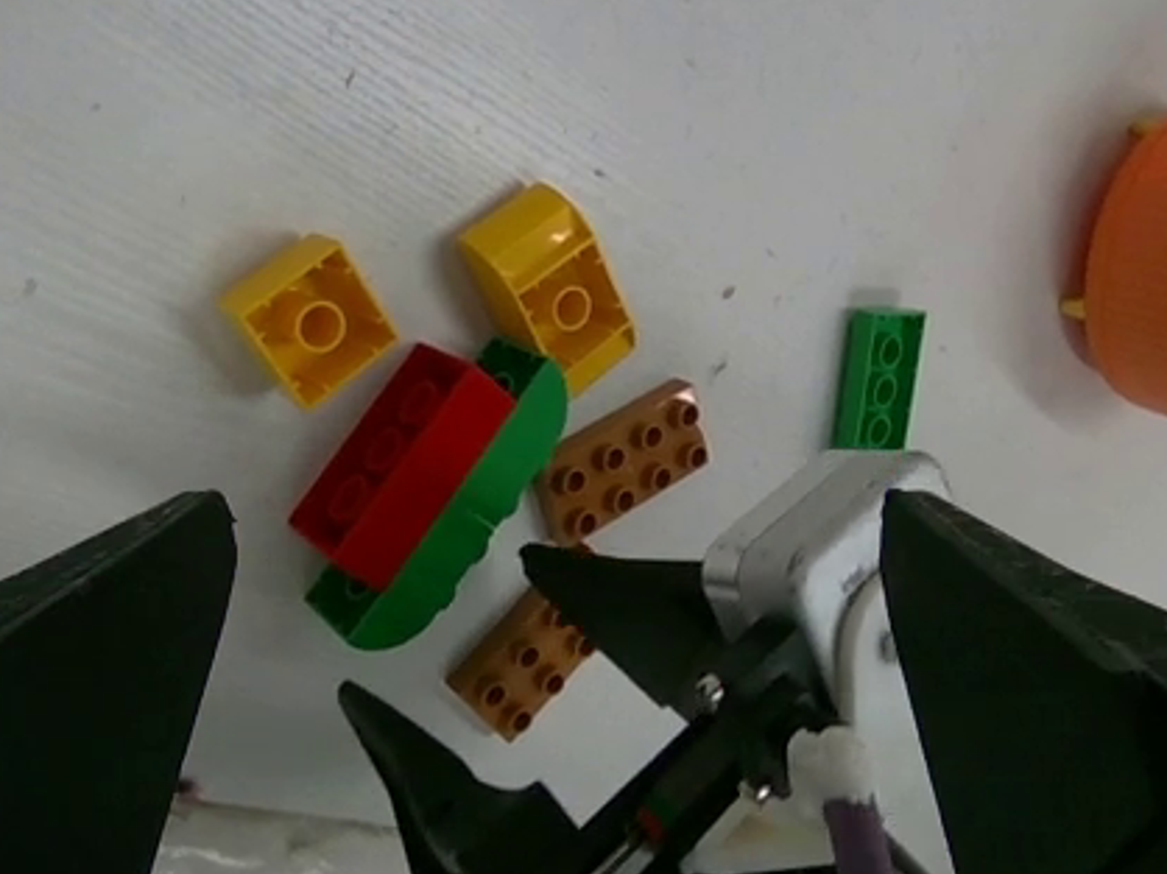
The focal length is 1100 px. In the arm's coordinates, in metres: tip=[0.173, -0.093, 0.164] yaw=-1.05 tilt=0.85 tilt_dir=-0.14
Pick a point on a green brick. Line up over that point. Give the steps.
Green brick: at (883, 339)
Where the gripper would land: (203, 331)
Error right in the picture ≈ 0.251 m
Error up in the picture ≈ -0.031 m
Picture right, in the arm's axes = (cos(yaw), sin(yaw)) = (cos(-1.05), sin(-1.05)) = (0.498, -0.867)
Picture up, in the arm's axes = (-sin(yaw), cos(yaw)) = (0.867, 0.498)
Move = error right · picture right + error up · picture up = 0.251 · (0.498, -0.867) + (-0.031) · (0.867, 0.498) = (0.098, -0.233) m
New position = tip + move = (0.173, -0.093) + (0.098, -0.233) = (0.271, -0.326) m
Distance to move = √(0.098² + (-0.233)²) = 0.253 m
Lined up already (within 0.02 m)? 0.253 ≥ 0.02, so no
